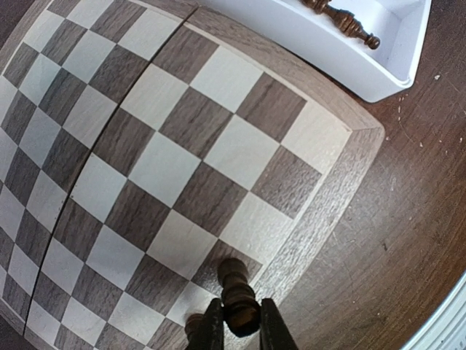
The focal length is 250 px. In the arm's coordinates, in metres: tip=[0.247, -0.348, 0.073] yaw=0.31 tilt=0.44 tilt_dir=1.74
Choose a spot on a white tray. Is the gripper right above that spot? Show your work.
White tray: pixel (377, 73)
Spot straight below the gripper: (242, 309)
Gap right in the picture ≈ 0.083 m
Gap up in the picture ≈ 0.118 m
Picture right, in the arm's axes = (cos(yaw), sin(yaw)) = (cos(0.31), sin(0.31)) = (0.952, 0.305)
Picture up, in the arm's axes = (-sin(yaw), cos(yaw)) = (-0.305, 0.952)
Move = gap right * picture right + gap up * picture up = 0.083 * (0.952, 0.305) + 0.118 * (-0.305, 0.952) = (0.043, 0.138) m
Goal = tip + move = (0.247, -0.348) + (0.043, 0.138) = (0.290, -0.210) m
Length of the move = sqrt(0.043^2 + 0.138^2) = 0.145 m
Lined up (within 0.02 m)? 0.145 >= 0.02, so no
